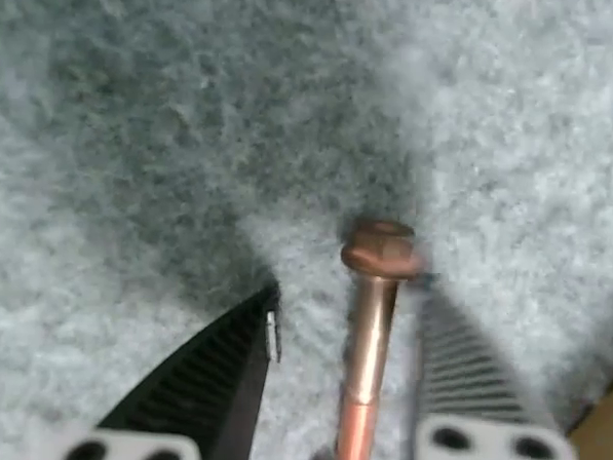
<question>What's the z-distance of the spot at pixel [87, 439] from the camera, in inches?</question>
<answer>roughly 2.9 inches</answer>
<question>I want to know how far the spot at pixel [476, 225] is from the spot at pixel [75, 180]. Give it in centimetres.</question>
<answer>roughly 10.9 centimetres</answer>
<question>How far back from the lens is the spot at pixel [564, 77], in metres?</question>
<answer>roughly 0.134 metres</answer>
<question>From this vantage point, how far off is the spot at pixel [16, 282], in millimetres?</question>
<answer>roughly 110 millimetres</answer>
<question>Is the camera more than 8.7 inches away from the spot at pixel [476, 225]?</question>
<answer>no</answer>
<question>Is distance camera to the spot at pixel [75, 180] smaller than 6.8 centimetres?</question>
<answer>no</answer>
